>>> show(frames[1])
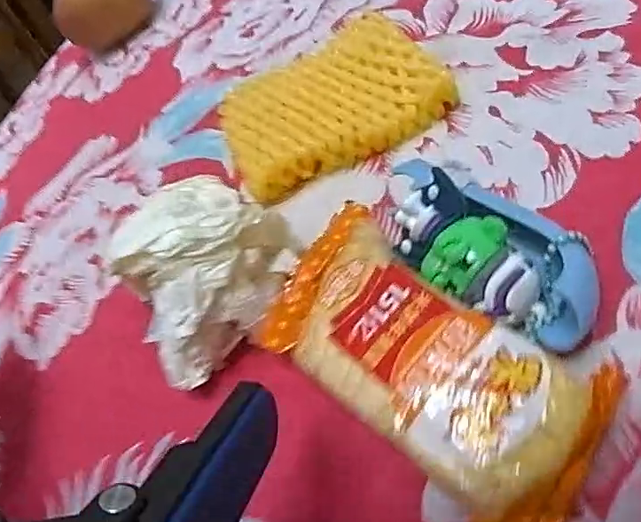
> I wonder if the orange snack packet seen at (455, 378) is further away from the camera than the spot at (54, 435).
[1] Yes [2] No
2
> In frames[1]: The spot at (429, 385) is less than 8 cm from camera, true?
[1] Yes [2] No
2
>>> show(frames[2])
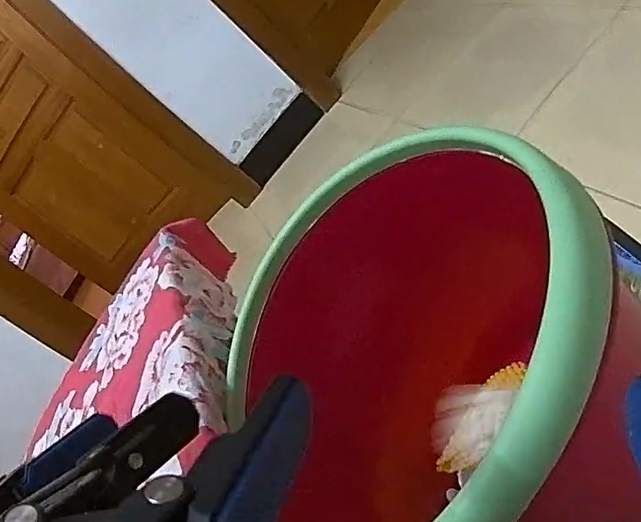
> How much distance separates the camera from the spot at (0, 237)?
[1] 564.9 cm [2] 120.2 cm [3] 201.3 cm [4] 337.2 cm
4
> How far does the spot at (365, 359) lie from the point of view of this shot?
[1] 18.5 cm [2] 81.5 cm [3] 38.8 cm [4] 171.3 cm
3
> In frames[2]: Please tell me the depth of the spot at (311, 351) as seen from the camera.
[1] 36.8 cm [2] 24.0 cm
1
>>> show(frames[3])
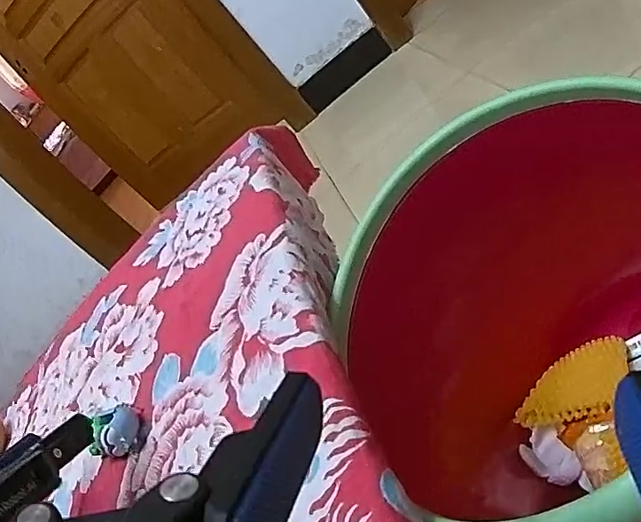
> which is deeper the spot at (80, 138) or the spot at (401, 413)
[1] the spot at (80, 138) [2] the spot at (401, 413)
1
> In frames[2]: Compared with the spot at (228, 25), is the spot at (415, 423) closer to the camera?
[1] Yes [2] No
1
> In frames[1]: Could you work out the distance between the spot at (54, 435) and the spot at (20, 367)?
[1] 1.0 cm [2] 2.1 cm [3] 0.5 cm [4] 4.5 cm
4
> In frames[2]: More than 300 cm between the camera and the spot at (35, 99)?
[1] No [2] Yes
1
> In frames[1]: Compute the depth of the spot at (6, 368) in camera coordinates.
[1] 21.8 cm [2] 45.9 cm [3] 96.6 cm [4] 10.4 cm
1
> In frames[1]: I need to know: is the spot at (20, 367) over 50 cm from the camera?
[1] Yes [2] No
2
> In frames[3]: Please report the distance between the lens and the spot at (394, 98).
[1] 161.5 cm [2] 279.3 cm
1
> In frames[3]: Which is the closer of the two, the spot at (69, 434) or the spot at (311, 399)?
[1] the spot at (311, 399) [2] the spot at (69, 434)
1
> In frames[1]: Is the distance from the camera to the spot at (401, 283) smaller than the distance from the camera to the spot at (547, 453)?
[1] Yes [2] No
2
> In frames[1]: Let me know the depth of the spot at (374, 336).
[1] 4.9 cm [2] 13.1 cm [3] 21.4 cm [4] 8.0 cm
2
